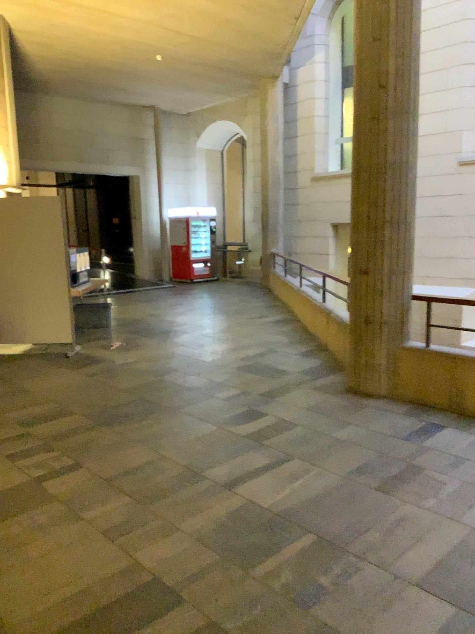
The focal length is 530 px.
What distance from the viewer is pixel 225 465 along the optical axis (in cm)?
341

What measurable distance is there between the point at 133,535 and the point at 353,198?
316cm

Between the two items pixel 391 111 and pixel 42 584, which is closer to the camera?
pixel 42 584

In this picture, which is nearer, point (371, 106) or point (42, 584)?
point (42, 584)

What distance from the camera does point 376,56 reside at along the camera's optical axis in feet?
13.9

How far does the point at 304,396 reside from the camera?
15.4 ft

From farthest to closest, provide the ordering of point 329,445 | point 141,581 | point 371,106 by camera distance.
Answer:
point 371,106 > point 329,445 > point 141,581

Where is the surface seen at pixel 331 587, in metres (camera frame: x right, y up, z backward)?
(0.41, -1.18, -2.26)

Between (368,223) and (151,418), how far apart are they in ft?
7.98

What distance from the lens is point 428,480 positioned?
124 inches

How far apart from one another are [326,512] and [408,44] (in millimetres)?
3651

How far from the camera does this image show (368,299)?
4609mm

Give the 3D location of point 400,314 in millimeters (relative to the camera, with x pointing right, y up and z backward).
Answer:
(1419, -39, -4570)

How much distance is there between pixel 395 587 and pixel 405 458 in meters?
1.29

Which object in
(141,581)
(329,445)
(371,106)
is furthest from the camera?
(371,106)

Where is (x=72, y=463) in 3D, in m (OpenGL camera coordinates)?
(-1.09, -1.01, -3.50)

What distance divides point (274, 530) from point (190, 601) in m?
0.64

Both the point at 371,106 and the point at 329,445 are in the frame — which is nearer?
the point at 329,445

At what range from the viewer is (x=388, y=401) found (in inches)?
180

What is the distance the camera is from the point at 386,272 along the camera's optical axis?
14.9ft

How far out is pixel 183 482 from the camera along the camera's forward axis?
10.5ft

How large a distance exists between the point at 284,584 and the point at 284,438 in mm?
1568

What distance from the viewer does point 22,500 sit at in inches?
120
